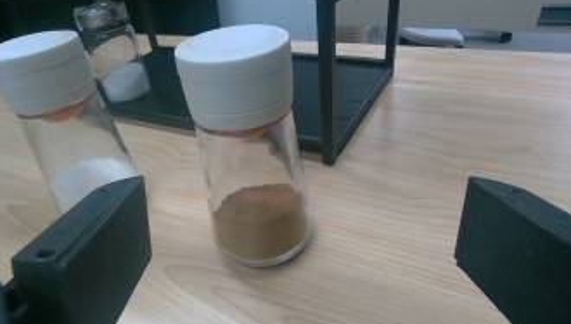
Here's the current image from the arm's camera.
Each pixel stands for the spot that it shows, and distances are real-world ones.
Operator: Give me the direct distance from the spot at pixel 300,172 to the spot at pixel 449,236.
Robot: 13.1 cm.
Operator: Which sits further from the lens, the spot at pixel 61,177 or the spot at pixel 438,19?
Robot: The spot at pixel 438,19.
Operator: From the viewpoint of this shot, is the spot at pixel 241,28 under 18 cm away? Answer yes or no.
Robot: No.
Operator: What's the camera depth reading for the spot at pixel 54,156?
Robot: 28.9 cm.
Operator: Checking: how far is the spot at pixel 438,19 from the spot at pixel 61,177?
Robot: 173.6 cm.
